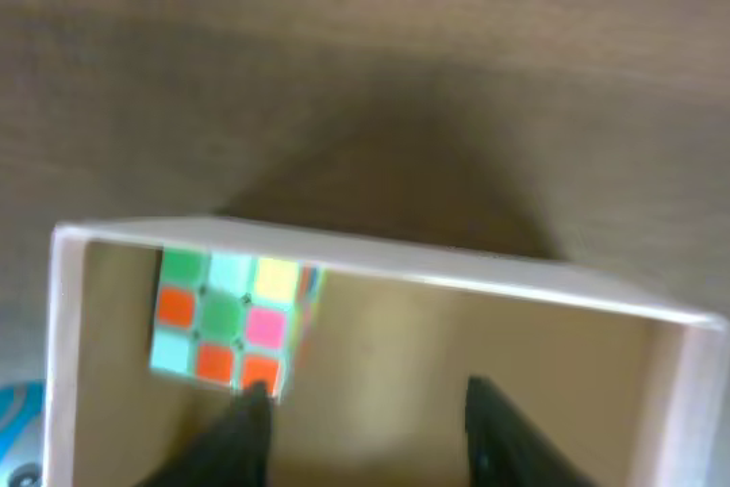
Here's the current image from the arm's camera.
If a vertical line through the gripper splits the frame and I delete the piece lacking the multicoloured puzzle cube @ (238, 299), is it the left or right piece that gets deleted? right
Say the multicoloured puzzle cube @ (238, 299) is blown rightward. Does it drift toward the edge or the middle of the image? the middle
